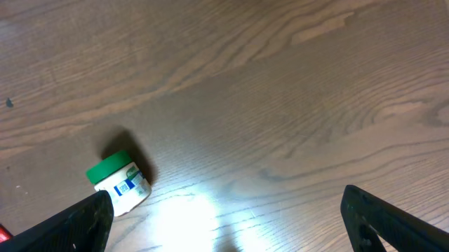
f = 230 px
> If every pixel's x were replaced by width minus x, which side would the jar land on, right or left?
Right
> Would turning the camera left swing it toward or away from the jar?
Toward
